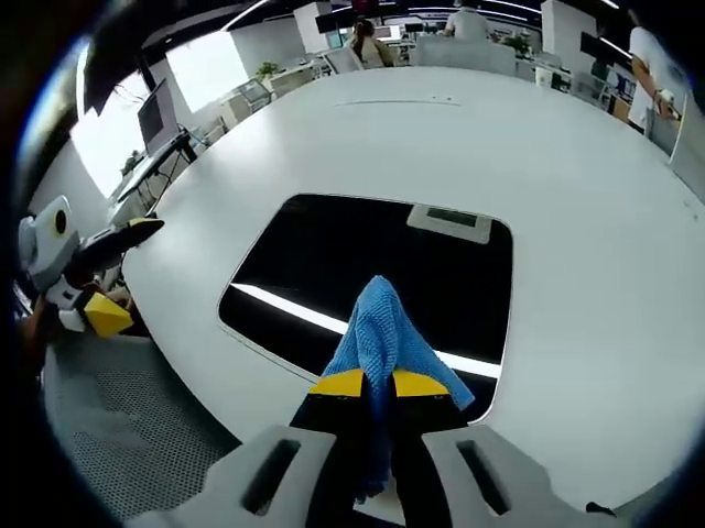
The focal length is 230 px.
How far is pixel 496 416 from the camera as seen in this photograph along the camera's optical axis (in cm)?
9.9

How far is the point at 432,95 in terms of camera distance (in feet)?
1.322

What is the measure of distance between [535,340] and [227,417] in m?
0.227

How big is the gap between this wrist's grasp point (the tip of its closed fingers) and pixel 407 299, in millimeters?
44

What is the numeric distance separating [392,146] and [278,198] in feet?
0.528

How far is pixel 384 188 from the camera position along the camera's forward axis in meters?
0.224

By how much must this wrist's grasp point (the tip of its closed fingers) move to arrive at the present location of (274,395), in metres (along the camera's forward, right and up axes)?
(0.005, -0.074, -0.032)

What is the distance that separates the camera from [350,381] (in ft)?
0.285

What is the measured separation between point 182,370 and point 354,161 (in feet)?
1.002

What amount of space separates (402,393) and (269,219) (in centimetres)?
22.2

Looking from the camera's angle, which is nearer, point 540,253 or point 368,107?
point 540,253

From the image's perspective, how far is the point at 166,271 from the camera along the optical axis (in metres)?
0.240

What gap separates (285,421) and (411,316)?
110 millimetres

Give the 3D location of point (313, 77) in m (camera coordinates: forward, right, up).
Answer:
(2.783, -0.869, 3.160)

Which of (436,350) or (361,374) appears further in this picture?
(436,350)

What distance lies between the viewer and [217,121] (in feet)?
9.763

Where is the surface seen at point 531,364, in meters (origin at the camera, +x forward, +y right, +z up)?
(0.110, 0.105, -0.061)

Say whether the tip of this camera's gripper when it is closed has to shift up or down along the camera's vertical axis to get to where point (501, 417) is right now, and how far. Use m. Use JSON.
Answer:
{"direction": "down", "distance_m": 0.032}

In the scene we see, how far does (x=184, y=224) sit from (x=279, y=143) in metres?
0.229

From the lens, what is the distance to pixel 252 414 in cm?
12.6

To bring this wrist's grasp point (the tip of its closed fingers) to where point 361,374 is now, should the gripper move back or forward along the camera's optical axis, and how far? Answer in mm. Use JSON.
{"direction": "back", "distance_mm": 36}

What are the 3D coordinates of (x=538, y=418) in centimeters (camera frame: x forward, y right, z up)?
(9.0, 10.6, -9.3)

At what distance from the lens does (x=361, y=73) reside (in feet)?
2.518

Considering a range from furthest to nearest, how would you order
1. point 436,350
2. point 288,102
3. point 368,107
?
point 288,102
point 368,107
point 436,350

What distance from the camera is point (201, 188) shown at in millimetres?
362

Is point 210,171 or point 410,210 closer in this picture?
point 410,210

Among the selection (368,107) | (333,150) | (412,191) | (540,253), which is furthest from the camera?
(368,107)
